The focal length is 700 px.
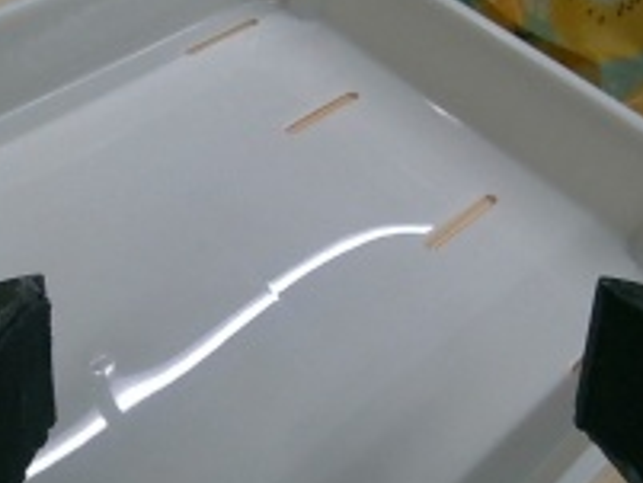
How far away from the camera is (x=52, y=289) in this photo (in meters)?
0.197

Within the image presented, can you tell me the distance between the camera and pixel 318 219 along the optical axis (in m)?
0.224

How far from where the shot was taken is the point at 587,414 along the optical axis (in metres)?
0.100

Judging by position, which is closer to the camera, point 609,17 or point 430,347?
point 430,347

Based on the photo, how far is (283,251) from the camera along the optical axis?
0.215 m

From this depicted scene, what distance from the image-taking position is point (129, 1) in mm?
244

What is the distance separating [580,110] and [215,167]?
11.6cm

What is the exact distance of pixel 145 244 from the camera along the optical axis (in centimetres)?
21.0

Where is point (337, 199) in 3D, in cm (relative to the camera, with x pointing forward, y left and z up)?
(23.0, -0.5, 1.3)

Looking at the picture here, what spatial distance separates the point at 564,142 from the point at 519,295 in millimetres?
54

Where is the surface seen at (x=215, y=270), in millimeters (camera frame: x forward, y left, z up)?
(208, 32, -9)

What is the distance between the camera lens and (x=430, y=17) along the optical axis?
247 mm

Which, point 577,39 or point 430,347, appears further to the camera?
point 577,39

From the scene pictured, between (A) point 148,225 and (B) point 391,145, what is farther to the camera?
(B) point 391,145

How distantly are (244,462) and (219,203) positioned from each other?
0.280 ft

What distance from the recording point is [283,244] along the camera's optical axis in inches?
8.54

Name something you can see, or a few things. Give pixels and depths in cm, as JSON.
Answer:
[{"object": "tray floor", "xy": [251, 369], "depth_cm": 19.0}]

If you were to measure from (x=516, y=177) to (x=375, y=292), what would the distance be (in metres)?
0.072
